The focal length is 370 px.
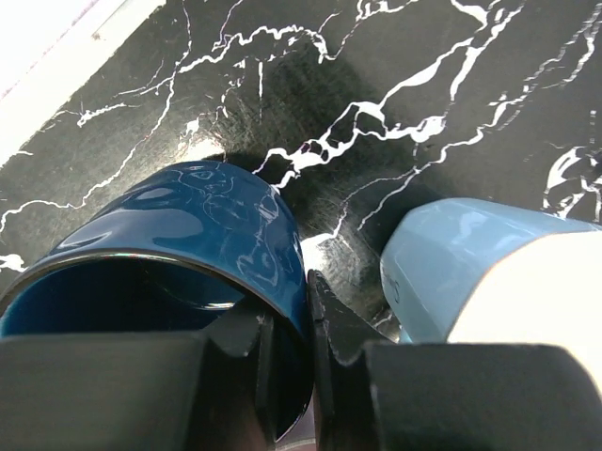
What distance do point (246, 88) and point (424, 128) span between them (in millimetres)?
101

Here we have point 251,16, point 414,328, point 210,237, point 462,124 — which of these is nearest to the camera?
point 210,237

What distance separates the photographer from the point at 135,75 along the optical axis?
191mm

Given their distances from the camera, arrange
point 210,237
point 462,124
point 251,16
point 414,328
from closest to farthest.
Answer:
point 210,237, point 414,328, point 251,16, point 462,124

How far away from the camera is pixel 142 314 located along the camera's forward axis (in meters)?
0.15

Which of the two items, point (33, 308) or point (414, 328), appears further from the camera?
point (414, 328)

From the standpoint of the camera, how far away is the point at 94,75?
0.621ft

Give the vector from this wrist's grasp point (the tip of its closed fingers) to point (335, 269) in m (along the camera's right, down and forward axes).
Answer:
(0.022, 0.005, 0.075)

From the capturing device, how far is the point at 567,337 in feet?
0.37

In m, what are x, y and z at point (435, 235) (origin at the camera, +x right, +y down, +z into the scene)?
(0.055, 0.003, 0.150)

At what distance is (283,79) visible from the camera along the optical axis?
196 mm

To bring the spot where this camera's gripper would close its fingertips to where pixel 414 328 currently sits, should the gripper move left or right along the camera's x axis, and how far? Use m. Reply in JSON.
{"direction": "right", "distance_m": 0.047}

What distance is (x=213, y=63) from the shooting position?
192mm

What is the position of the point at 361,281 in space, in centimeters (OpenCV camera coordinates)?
(3.7, 3.2, 22.7)

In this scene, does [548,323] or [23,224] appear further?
[23,224]

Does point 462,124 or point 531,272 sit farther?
point 462,124

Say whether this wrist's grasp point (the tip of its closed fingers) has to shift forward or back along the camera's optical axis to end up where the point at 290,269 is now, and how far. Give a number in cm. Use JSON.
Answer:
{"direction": "back", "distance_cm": 3.5}

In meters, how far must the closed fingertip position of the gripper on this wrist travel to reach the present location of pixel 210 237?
0.06

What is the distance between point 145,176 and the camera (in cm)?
20.3

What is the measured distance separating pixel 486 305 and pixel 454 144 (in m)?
0.13

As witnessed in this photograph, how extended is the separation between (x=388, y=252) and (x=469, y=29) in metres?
0.13

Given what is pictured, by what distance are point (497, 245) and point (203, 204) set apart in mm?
94

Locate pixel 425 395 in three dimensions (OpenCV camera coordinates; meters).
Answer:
(0.012, 0.016, 0.035)

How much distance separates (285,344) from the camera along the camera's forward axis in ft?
0.34

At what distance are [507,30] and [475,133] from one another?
0.06 meters

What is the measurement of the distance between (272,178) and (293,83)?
53mm

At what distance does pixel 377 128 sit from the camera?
206 mm
